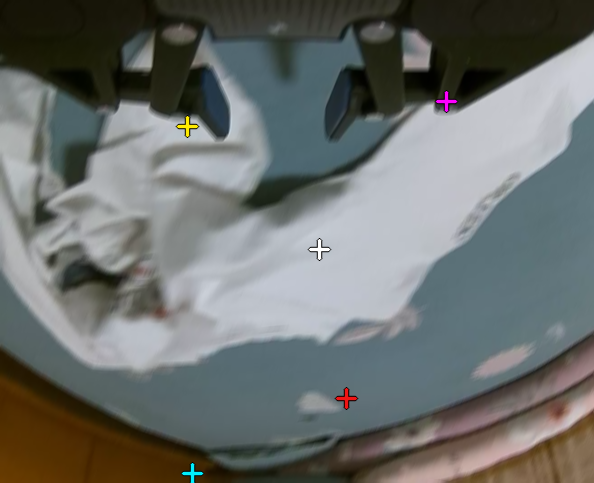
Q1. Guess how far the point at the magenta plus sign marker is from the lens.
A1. 89 mm

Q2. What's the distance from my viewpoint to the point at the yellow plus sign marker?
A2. 222 mm

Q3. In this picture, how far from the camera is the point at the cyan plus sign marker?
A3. 861 mm

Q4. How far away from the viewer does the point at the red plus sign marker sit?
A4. 614 mm

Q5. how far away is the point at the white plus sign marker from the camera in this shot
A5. 313 mm

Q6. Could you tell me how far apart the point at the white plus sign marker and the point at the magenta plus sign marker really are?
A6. 231 mm

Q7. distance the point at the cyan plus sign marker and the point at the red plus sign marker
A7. 654 mm

